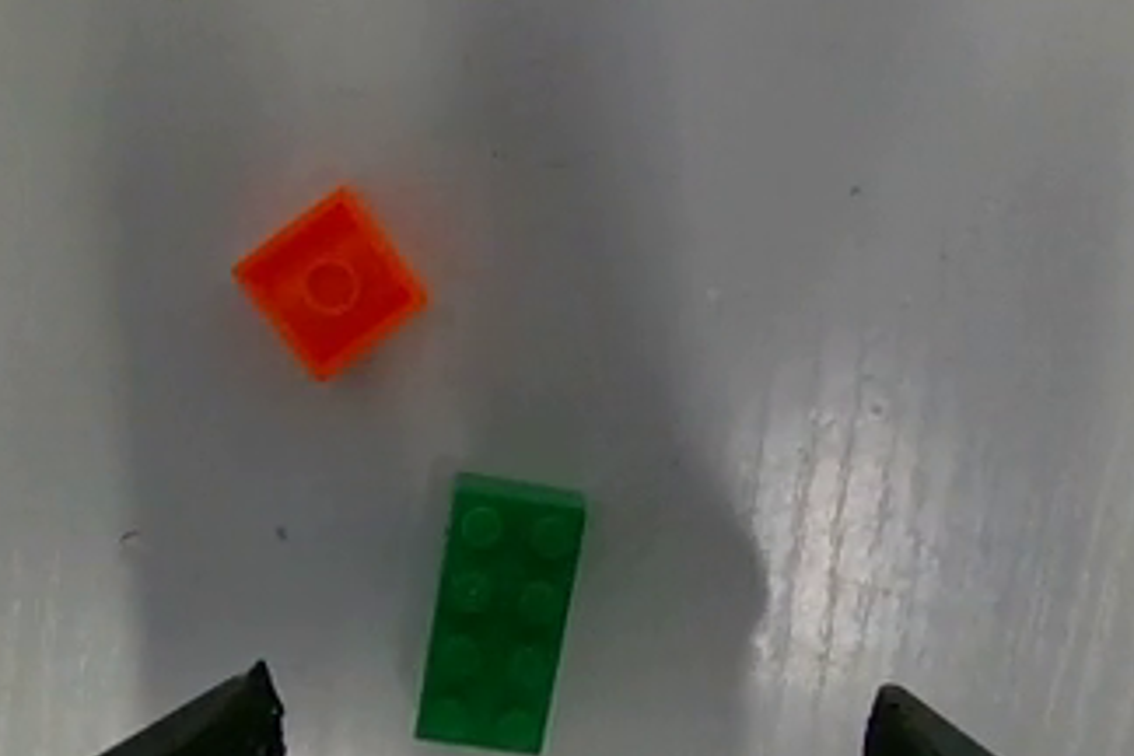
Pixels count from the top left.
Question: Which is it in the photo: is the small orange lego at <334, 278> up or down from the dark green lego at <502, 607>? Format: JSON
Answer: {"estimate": "up"}

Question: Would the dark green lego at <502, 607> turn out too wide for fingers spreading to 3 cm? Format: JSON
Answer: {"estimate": false}

